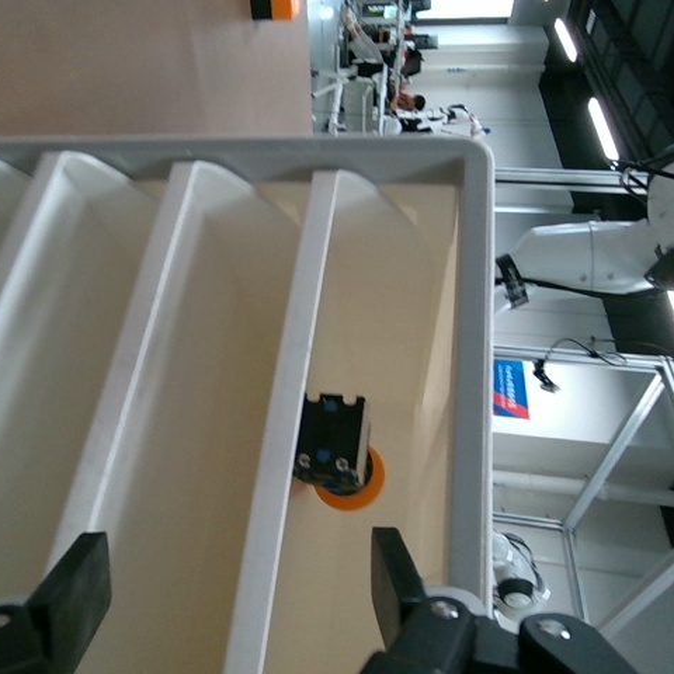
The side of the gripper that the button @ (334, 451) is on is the right.
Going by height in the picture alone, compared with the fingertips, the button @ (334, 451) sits higher.
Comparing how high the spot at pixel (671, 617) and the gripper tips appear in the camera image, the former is lower.
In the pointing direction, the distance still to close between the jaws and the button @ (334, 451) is 6 centimetres.
